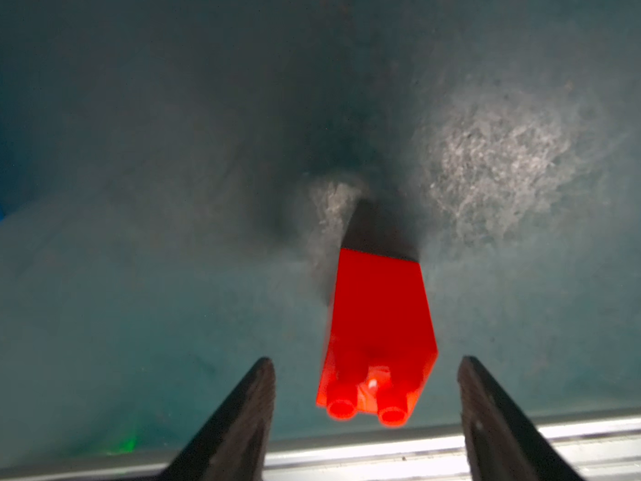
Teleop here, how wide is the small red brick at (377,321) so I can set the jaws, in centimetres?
3.0
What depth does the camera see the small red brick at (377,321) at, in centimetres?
9.1
